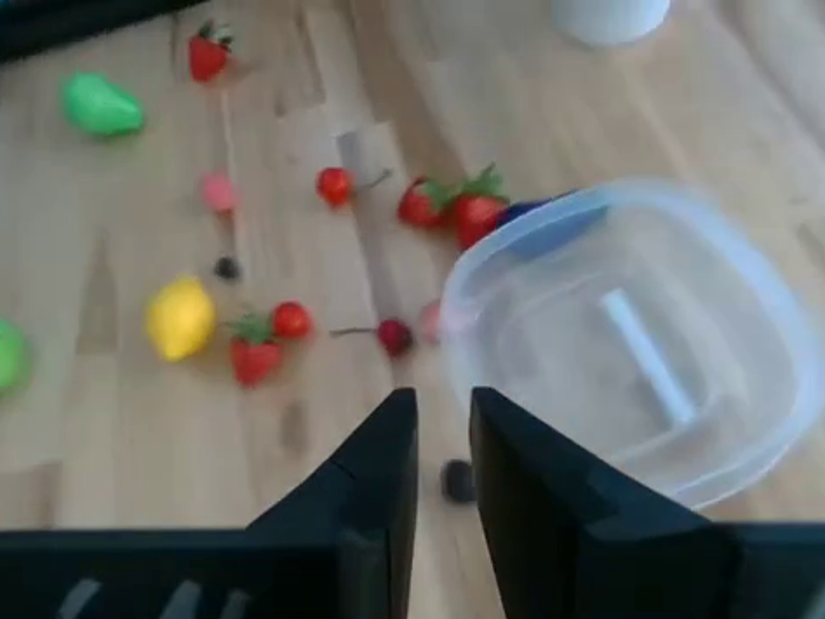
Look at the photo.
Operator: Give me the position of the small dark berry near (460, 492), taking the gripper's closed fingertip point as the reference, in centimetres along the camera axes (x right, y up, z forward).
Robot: (2.3, -7.6, 19.2)
